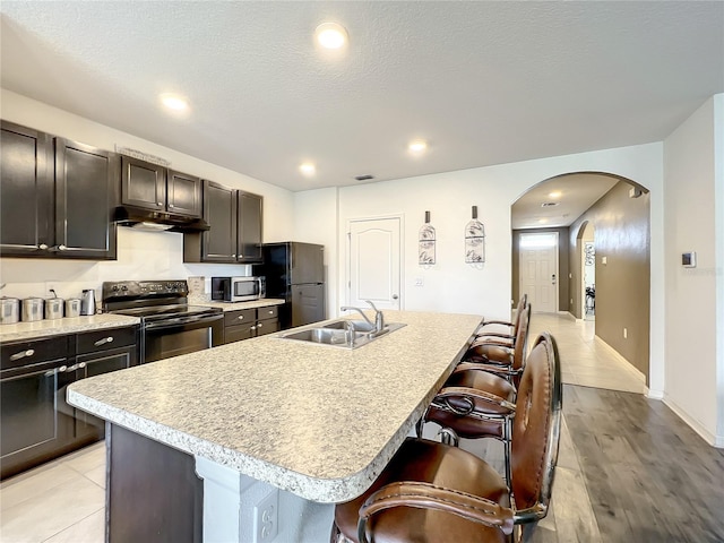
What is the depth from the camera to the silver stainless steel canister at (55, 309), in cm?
239.6
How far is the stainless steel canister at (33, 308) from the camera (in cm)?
228.2
